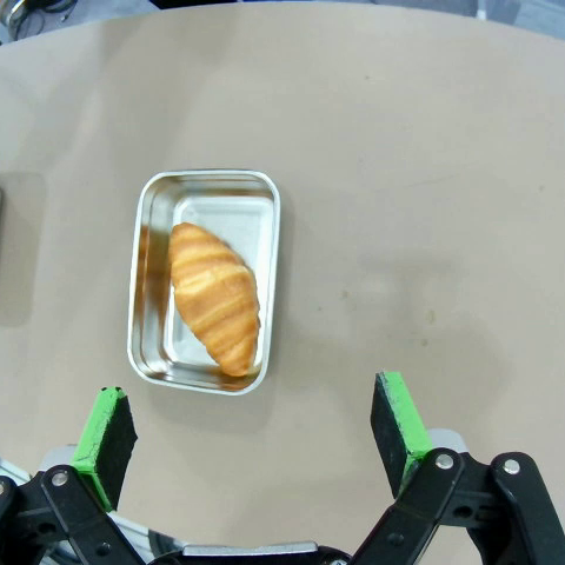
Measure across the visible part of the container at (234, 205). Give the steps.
Physical size ≈ 19.0 cm
Edge pixels: (194, 389), (211, 171)
Size in the image = √((211 − 194)² + (389 − 171)²) = 219 px
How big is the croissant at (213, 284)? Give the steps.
Physical size ≈ 12.5 cm
Edge pixels: (206, 230), (225, 372)
Size in the image = √((225 − 206)² + (372 − 230)²) = 143 px
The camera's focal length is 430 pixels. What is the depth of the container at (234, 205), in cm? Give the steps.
Distance from the camera = focal length × physical size / size in the image = 430 × 19.0 / 219 = 37.3 cm
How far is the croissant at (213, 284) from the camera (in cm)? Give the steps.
Distance from the camera = focal length × physical size / size in the image = 430 × 12.5 / 143 = 37.6 cm
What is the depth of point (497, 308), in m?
0.327
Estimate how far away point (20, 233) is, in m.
0.472
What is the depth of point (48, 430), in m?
0.458
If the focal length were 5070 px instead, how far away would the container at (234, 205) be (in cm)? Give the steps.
Distance from the camera = focal length × physical size / size in the image = 5070 × 19.0 / 219 = 439.9 cm
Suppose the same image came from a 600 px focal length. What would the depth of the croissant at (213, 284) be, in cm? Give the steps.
Distance from the camera = focal length × physical size / size in the image = 600 × 12.5 / 143 = 52.4 cm
